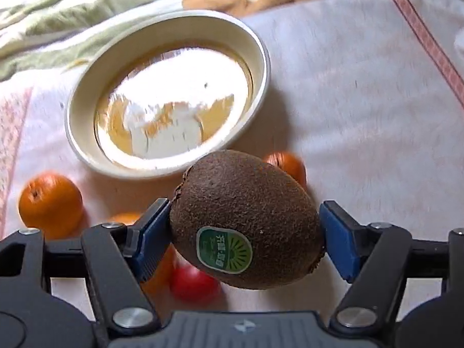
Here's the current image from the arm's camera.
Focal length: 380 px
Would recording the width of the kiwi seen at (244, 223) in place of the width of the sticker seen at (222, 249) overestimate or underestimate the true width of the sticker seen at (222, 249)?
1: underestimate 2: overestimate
2
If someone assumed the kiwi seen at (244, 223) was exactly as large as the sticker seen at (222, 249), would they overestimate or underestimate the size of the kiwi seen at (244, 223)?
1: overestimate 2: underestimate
2
